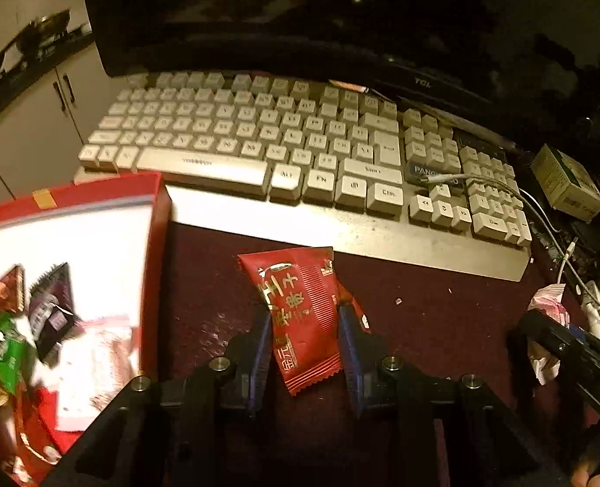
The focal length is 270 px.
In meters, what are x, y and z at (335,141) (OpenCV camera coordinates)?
(0.027, -0.080, 0.200)

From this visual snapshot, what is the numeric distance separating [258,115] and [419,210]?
5.97 inches

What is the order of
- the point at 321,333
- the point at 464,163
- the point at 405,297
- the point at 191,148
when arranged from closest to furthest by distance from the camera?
the point at 321,333
the point at 405,297
the point at 191,148
the point at 464,163

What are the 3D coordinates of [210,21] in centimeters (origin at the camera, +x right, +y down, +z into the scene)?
(-8.2, -20.2, 17.4)

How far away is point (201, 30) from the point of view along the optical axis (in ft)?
0.594

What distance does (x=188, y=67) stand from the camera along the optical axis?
0.718ft

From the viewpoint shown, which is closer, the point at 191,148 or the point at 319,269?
the point at 319,269

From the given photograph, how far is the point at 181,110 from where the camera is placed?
0.202m

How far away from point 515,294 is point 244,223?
9.02 inches

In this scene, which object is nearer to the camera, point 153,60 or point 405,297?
point 405,297

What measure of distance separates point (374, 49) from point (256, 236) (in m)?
0.193

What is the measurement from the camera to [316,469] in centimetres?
10.8

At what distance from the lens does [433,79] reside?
0.201 meters

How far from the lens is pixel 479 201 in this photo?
0.636 feet

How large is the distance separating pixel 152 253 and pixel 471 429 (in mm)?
166

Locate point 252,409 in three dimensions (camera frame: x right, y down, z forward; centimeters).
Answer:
(-1.4, 4.7, 6.5)

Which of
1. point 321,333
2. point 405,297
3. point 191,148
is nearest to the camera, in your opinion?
point 321,333

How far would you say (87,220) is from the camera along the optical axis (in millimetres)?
160

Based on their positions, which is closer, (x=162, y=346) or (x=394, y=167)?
(x=162, y=346)

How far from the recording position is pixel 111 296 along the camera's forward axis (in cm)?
12.9

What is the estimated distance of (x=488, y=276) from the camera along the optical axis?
0.181 meters

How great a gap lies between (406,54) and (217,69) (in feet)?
0.602

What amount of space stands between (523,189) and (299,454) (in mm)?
330
